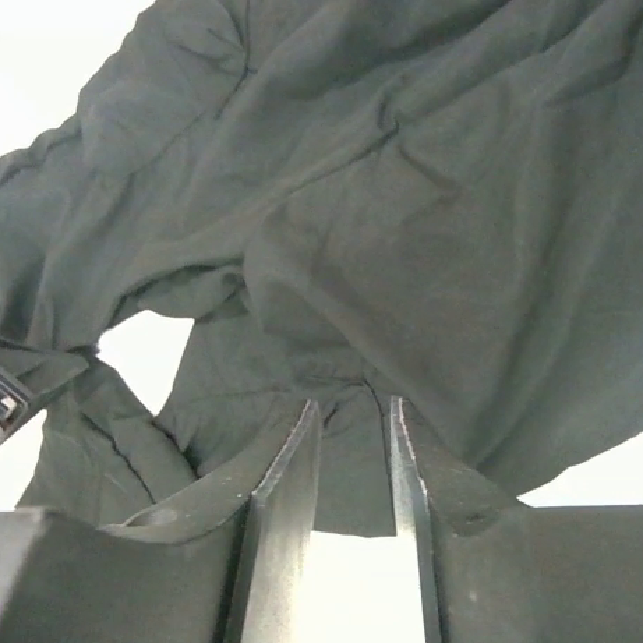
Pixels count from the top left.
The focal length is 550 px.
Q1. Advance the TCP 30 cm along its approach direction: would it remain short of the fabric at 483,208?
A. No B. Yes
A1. A

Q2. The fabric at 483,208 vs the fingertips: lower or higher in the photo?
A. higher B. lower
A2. A

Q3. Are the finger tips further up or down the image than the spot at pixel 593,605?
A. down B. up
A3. B

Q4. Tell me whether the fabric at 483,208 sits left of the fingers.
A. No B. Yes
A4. A

